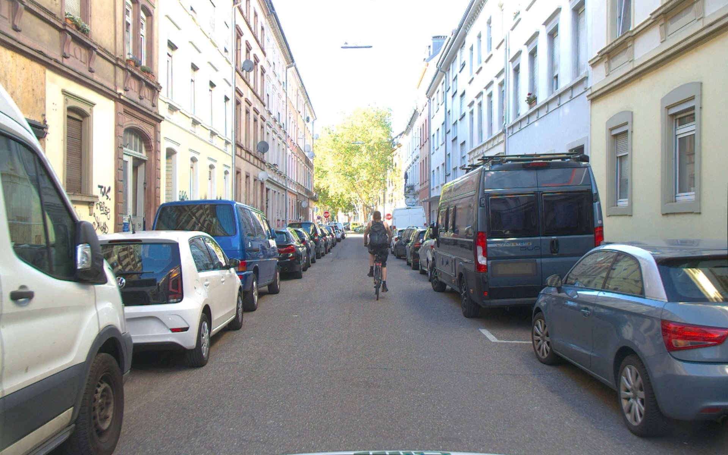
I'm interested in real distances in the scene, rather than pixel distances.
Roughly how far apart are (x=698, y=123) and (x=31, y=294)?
1075 cm

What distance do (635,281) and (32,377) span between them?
444 cm

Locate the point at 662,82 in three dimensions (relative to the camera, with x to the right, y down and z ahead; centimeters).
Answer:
(570, -261, 1191)

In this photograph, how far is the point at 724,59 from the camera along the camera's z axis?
9.90 metres

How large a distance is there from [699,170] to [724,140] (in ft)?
2.55

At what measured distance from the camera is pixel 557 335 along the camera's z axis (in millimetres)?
6774

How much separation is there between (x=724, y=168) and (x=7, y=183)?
10.2 metres

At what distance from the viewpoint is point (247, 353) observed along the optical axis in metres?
7.46

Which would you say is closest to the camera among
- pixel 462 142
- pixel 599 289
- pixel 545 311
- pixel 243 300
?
pixel 599 289

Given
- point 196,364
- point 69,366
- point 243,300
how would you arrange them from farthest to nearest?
point 243,300
point 196,364
point 69,366

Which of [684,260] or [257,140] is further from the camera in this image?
[257,140]

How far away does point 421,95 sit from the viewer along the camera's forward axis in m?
56.9

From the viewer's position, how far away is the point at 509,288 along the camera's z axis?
30.5 feet

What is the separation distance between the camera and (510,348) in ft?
25.8

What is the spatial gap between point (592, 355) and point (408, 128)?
65.6 metres

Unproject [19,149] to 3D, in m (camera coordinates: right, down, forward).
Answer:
(-1.80, -0.36, 3.15)

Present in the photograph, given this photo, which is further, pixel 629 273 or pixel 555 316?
pixel 555 316

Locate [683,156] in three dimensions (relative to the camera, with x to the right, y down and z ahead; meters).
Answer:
(5.95, -1.22, 11.60)

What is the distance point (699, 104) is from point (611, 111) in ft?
12.6

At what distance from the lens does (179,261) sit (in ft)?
21.8

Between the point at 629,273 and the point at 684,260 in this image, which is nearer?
the point at 684,260

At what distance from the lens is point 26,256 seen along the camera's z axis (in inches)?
132

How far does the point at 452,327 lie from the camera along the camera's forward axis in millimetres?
9419
